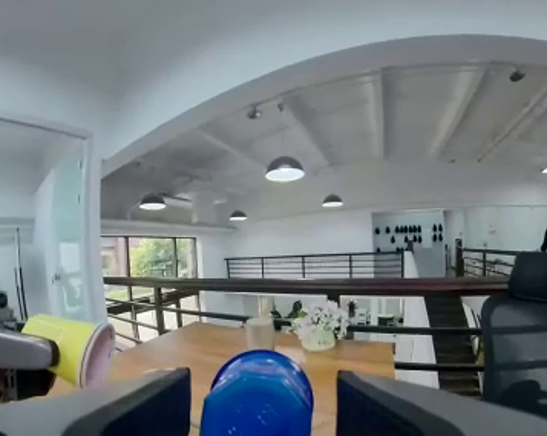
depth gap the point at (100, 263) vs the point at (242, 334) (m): 0.84
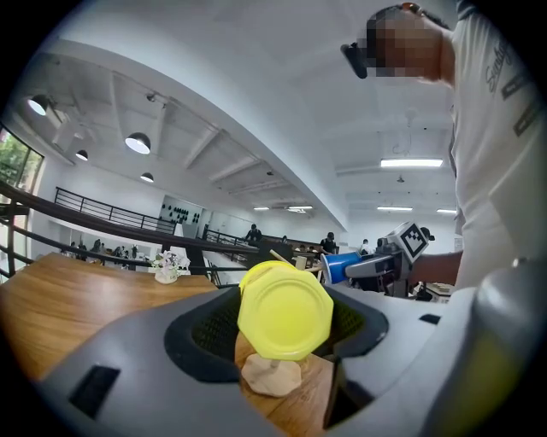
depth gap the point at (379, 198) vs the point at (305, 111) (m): 1.92
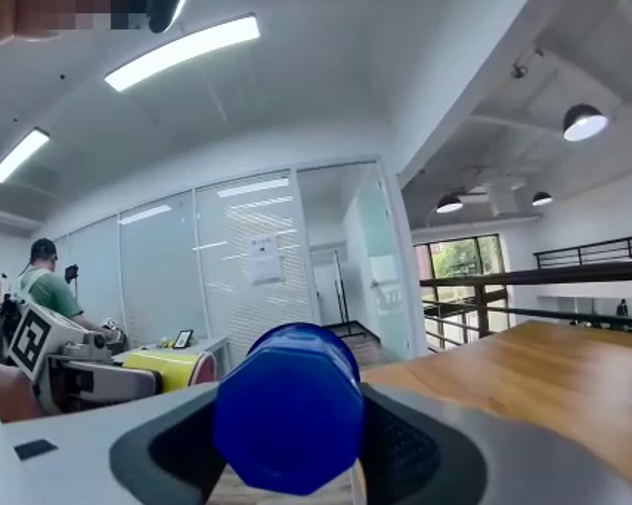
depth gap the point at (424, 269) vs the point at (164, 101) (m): 4.16
